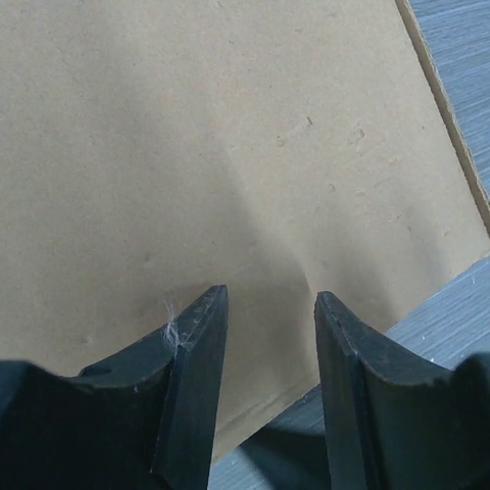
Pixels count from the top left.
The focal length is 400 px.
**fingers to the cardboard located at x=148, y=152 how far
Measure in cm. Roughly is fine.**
7 centimetres

